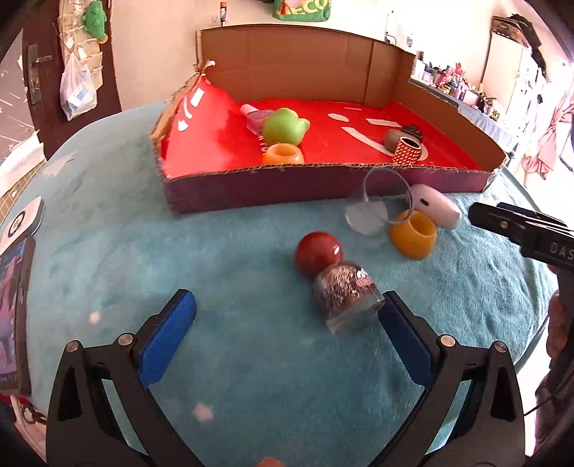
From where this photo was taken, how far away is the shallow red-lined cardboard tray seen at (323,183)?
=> Approximately 14.4 cm.
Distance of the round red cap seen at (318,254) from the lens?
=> Depth: 10.9 cm.
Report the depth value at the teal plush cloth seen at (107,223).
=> It's about 13.9 cm away.
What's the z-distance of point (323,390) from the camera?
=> 8.3 cm or so.
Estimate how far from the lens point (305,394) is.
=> I'd say 8.2 cm.
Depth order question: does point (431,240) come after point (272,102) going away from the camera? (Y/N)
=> N
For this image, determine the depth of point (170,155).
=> About 12.5 cm.
